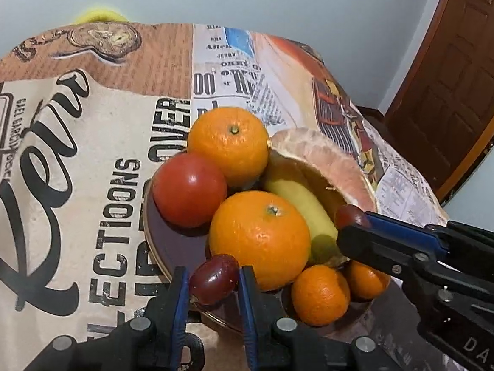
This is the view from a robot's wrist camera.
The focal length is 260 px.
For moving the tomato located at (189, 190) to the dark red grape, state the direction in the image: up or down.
Down.
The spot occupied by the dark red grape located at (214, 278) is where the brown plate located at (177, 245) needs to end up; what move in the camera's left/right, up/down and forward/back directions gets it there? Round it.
Right: 1 in / down: 0 in / back: 2 in.
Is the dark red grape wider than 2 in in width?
No.
